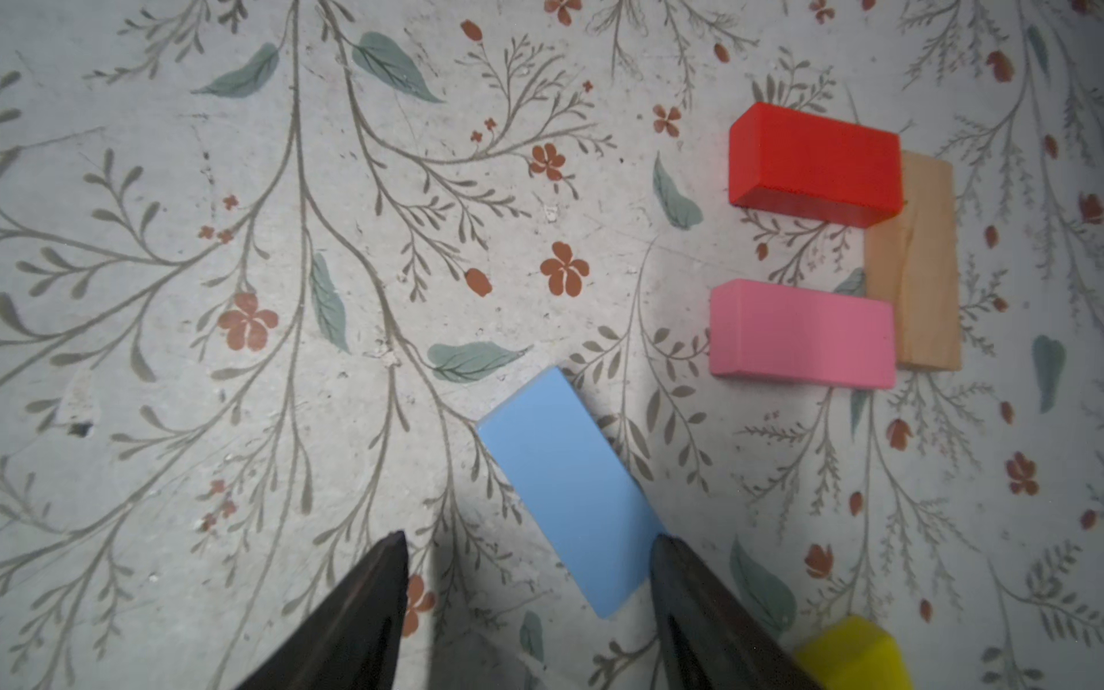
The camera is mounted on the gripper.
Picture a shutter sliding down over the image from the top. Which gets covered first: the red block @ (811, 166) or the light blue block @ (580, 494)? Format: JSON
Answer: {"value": "the red block"}
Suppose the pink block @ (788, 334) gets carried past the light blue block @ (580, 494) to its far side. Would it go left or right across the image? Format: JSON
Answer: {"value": "left"}
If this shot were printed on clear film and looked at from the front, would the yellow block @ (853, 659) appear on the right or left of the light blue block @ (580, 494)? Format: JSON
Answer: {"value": "right"}
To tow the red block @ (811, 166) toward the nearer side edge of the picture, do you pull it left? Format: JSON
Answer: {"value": "no"}
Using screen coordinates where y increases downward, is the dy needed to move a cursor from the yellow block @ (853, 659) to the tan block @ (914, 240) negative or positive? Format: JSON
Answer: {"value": "negative"}
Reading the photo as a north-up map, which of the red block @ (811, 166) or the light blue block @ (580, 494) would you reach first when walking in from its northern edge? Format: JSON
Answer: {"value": "the red block"}
